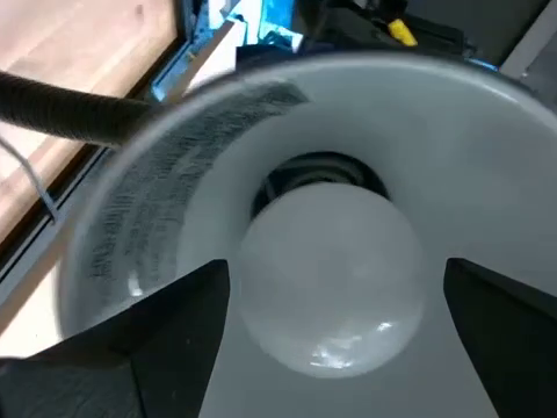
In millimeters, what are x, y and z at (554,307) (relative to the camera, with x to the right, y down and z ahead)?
(53, 19, 68)

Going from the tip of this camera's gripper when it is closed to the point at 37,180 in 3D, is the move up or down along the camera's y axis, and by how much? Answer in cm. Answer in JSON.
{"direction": "up", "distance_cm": 5.0}

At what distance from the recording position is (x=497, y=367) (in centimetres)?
7.8

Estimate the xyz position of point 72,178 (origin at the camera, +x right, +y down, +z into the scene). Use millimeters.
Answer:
(-253, -38, 478)

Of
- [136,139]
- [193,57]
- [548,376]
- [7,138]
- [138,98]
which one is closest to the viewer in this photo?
[548,376]

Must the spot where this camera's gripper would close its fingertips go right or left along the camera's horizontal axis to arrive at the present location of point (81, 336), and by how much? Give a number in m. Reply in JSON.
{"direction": "left", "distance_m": 0.051}

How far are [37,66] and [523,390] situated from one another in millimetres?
453

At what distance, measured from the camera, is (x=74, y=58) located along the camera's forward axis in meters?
0.422

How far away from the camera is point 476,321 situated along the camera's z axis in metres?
0.086

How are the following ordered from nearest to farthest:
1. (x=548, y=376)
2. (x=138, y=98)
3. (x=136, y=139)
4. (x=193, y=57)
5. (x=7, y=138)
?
(x=548, y=376) → (x=136, y=139) → (x=7, y=138) → (x=138, y=98) → (x=193, y=57)

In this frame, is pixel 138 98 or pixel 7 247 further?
pixel 138 98

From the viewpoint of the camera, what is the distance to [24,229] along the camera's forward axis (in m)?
0.435

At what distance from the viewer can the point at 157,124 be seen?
0.088m

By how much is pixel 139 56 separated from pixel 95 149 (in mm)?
148

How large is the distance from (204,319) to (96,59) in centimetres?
46.6

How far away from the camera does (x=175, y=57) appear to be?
619 mm

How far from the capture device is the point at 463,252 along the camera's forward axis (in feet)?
0.449

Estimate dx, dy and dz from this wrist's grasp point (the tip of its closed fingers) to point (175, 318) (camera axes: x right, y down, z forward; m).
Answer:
(-0.038, 0.002, -0.035)

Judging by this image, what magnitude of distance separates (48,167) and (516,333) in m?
0.487

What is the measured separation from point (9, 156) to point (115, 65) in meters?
0.181

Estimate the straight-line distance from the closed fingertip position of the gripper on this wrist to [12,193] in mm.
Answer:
416

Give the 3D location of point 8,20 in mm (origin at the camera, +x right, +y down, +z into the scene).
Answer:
(-229, -161, 333)

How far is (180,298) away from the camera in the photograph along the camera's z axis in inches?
3.13

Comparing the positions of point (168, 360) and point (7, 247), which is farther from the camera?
point (7, 247)

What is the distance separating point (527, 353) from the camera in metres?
0.068

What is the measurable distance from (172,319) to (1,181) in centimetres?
40.5

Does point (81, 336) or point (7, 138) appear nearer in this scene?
point (81, 336)
